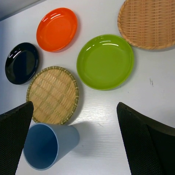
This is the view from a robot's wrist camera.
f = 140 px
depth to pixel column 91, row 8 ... 43.2 cm
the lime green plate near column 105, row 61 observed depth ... 38.1 cm
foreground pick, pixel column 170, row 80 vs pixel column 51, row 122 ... pixel column 170, row 80
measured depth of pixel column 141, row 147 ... 9.1 cm
